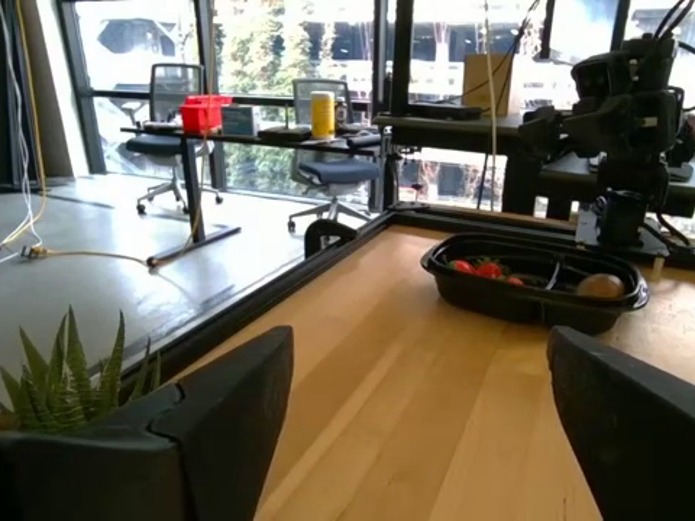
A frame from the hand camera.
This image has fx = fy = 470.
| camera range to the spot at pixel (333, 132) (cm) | 227 |
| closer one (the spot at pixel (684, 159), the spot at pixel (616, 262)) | spot at pixel (616, 262) |
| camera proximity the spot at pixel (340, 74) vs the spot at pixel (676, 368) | spot at pixel (676, 368) |
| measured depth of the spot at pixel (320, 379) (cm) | 40 |
